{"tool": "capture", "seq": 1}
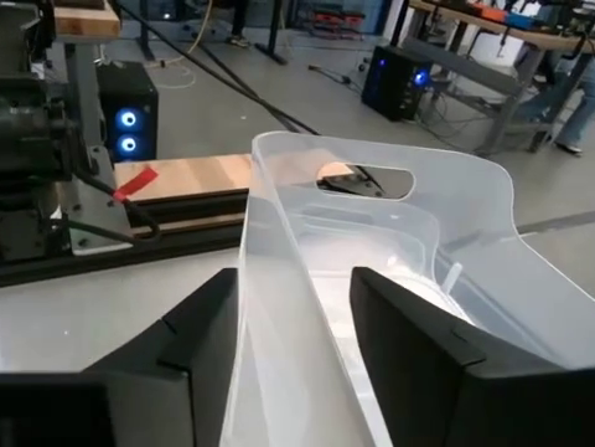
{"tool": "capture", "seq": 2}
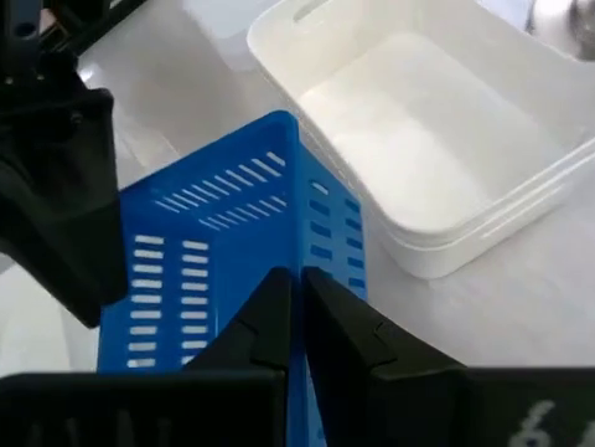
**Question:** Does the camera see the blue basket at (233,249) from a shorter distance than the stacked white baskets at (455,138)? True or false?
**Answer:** True

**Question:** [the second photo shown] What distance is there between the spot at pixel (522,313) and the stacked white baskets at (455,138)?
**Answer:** 0.12 meters

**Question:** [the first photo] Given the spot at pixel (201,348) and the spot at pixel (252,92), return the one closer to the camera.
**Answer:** The spot at pixel (201,348)

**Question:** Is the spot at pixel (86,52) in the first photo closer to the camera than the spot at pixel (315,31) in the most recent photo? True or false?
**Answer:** False

